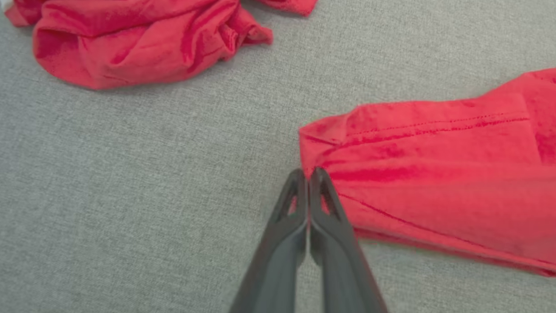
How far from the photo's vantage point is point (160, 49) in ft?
0.545

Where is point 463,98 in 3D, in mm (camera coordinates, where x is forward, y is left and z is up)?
(198, -130, 41)

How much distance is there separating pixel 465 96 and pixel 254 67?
14.8 cm

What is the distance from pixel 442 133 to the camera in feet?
0.568

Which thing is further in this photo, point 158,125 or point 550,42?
point 550,42

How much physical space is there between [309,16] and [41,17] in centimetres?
16.9

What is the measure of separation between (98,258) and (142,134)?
0.236ft

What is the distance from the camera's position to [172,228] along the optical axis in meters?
0.165

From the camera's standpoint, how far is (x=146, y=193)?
0.558 ft

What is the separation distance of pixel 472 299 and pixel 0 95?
308 mm

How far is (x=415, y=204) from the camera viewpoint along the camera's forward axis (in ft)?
0.454

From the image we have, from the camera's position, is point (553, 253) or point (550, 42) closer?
point (553, 253)

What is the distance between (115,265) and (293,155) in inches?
4.47

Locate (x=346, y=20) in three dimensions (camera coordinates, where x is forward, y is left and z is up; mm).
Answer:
(218, -51, 101)

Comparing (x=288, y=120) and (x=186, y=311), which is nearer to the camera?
(x=186, y=311)

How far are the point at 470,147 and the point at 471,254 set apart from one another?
0.064m

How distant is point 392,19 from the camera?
0.727 feet

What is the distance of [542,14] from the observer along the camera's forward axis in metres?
0.243

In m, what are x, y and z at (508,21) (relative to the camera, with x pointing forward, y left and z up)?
(0.233, -0.194, 0.114)

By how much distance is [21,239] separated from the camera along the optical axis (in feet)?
0.531

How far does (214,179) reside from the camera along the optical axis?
17.4cm
